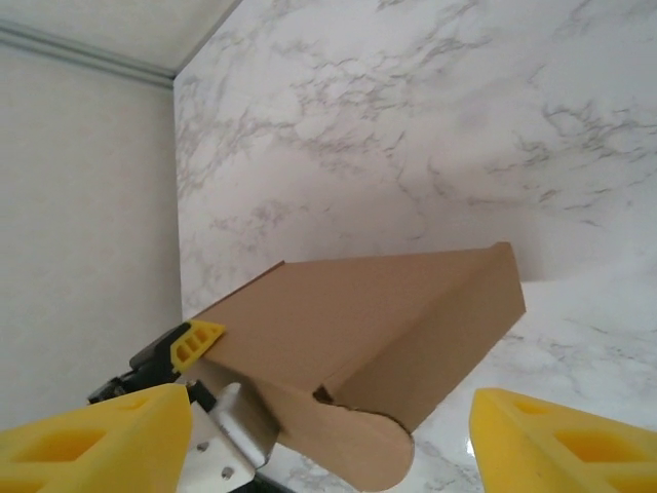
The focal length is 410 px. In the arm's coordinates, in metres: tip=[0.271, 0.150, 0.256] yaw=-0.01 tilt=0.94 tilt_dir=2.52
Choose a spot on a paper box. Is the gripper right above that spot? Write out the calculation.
Paper box: pixel (390, 329)
Spot straight below the gripper: (620, 322)
Offset right in the picture ≈ -0.059 m
Offset up in the picture ≈ 0.003 m
Picture right, in the arm's axes = (cos(yaw), sin(yaw)) = (cos(-0.01), sin(-0.01)) = (1.000, -0.010)
Picture up, in the arm's axes = (-sin(yaw), cos(yaw)) = (0.010, 1.000)
Move = offset right * picture right + offset up * picture up = -0.059 * (1.000, -0.010) + 0.003 * (0.010, 1.000) = (-0.059, 0.004) m
Goal = tip + move = (0.271, 0.150) + (-0.059, 0.004) = (0.212, 0.154) m
Length of the move = sqrt((-0.059)^2 + 0.004^2) = 0.059 m
Lined up (within 0.02 m)? 0.059 >= 0.02, so no
